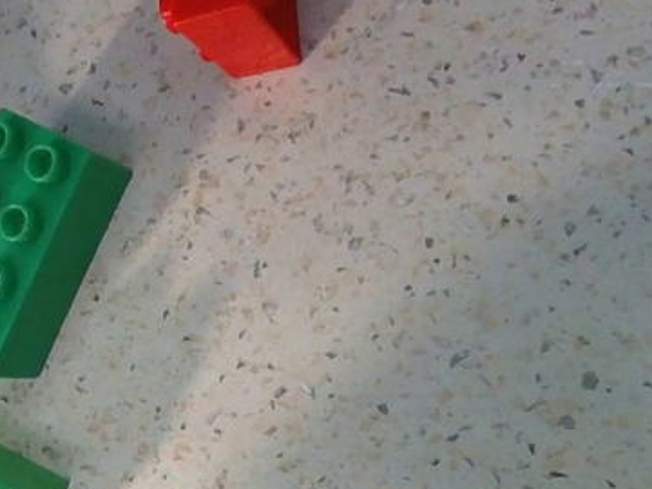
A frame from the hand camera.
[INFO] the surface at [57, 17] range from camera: 21.2 cm.
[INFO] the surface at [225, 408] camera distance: 17.6 cm.
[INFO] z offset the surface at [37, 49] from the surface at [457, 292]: 5.0 cm.
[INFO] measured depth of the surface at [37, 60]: 21.2 cm.
